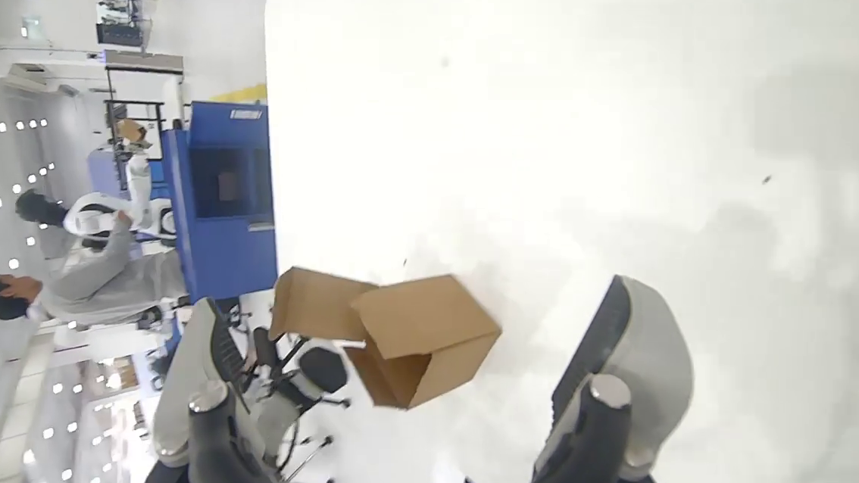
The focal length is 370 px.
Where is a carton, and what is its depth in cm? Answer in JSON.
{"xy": [427, 336], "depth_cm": 29.0}
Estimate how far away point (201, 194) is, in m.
1.328
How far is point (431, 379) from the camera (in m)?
0.307
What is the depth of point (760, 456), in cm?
19.0
